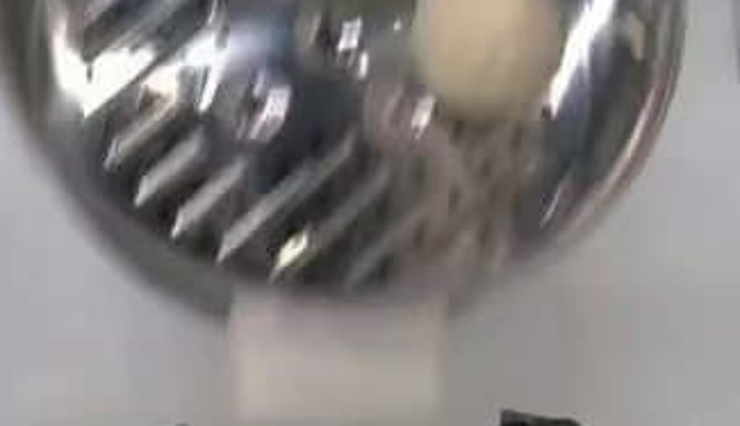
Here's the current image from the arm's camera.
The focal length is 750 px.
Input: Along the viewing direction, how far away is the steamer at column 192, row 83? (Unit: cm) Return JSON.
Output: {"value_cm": 36.6}
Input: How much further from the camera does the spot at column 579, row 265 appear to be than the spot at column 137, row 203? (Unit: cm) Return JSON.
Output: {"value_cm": 20.3}
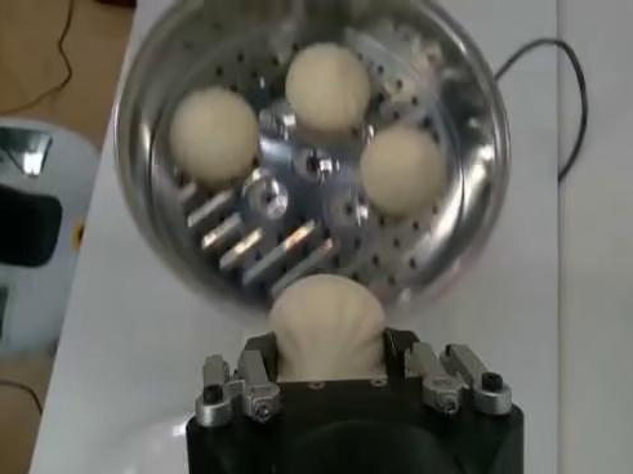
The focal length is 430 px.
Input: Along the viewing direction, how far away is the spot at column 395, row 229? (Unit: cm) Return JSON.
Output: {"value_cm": 38.5}
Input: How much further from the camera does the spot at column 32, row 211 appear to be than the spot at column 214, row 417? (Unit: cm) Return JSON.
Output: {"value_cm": 79.7}
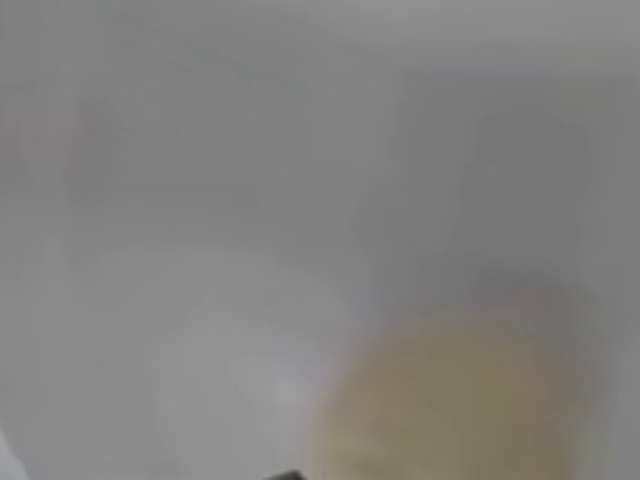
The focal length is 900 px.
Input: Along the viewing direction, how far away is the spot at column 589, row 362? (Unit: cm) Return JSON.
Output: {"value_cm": 27.8}
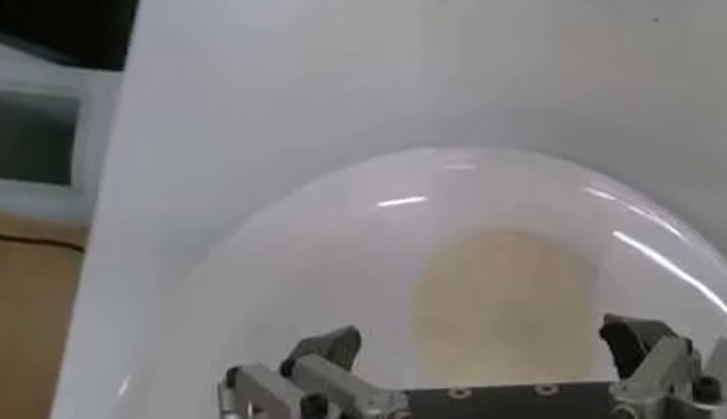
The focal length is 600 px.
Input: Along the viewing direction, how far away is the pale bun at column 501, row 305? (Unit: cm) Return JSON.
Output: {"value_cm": 27.6}
